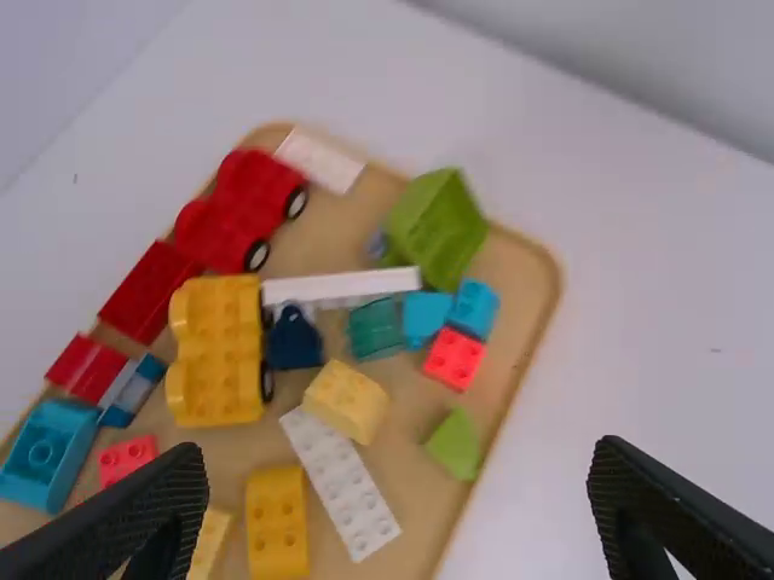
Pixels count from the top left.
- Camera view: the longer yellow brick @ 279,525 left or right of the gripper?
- Left
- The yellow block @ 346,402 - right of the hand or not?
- Nope
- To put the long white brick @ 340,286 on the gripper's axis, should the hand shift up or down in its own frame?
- Down
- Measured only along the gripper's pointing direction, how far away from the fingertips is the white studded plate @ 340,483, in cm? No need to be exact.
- 14 centimetres
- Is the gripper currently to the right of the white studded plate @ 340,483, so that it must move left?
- Yep
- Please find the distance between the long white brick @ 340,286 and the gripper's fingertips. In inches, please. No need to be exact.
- 8 inches
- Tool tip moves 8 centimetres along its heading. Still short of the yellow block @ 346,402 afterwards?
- Yep
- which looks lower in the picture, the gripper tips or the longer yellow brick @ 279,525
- The longer yellow brick @ 279,525
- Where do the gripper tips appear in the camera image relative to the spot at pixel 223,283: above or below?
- Below
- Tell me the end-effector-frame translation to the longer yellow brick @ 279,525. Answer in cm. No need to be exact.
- Left 7 centimetres, then down 17 centimetres, then forward 12 centimetres
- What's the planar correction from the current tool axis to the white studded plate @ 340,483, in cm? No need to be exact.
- Left 4 centimetres, then down 16 centimetres
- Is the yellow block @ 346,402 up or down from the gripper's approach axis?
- Down
